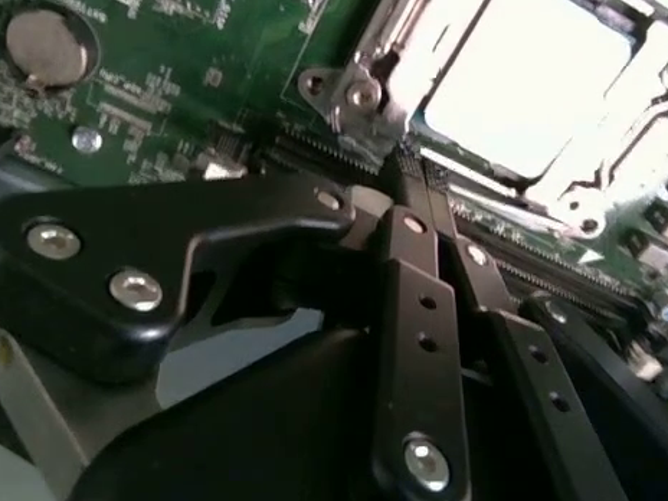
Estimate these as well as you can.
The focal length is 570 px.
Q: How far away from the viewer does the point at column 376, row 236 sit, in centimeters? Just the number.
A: 11.6
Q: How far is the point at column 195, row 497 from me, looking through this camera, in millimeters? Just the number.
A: 58
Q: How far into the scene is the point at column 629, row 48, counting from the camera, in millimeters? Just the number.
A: 136
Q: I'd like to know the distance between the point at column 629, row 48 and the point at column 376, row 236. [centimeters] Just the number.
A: 8.3
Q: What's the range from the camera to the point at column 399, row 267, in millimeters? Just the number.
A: 97
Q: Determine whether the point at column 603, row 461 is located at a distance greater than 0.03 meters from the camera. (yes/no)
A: Yes.
